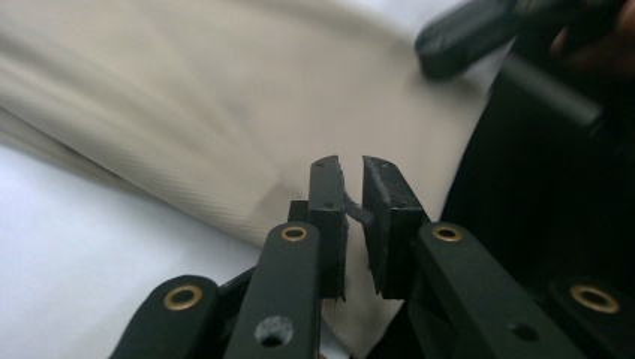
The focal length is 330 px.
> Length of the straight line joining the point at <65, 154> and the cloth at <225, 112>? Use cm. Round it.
Roughly 6 centimetres.
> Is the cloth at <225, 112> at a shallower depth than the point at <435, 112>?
Yep.
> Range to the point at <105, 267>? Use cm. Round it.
Roughly 10 centimetres.
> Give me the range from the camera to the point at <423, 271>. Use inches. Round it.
Roughly 3 inches.
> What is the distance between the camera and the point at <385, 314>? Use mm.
Roughly 98 millimetres.
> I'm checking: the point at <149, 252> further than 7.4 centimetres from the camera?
Yep.
